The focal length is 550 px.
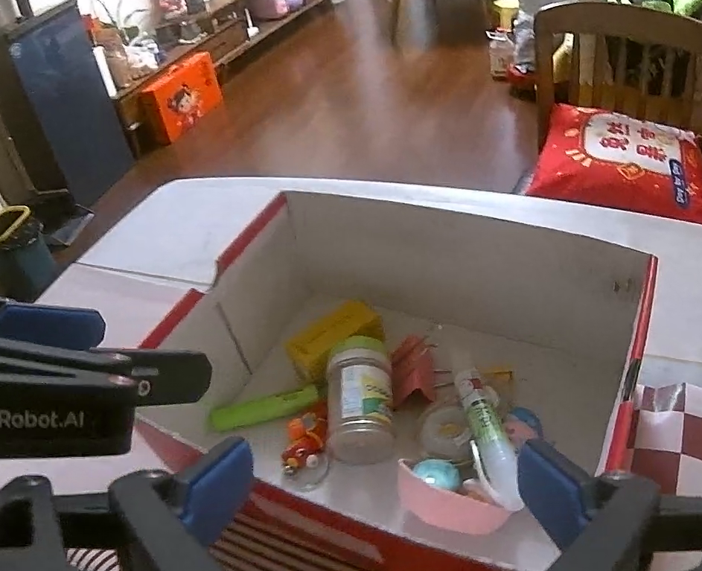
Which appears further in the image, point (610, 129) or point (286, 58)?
point (286, 58)

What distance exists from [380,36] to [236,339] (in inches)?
135.07

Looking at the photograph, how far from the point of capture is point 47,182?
86.20 inches

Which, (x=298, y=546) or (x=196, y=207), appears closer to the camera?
(x=298, y=546)

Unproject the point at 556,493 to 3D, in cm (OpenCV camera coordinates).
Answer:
(3.9, 4.0, 9.7)

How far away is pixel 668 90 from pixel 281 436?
1.589 meters

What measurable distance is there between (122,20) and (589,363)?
121.36 inches

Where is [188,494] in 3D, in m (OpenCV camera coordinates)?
(-0.029, 0.036, 0.089)

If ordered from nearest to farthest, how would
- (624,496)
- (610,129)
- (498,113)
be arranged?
(624,496), (610,129), (498,113)

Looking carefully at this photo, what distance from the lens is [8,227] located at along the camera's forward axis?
74.96 inches

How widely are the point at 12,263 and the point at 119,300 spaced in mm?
1619

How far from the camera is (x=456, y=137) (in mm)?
2223

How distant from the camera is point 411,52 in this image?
3.064 metres

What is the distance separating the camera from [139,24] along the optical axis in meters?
2.747

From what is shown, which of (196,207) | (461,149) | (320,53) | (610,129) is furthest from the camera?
(320,53)

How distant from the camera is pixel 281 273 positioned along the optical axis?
0.443m

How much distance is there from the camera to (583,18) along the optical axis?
1.027 meters

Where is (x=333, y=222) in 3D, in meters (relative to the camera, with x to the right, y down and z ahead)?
(-0.013, -0.049, 0.424)

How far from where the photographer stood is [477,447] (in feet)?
1.005

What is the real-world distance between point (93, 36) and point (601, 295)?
2.732m

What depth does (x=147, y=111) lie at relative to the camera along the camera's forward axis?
2547mm

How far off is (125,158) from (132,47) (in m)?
0.602
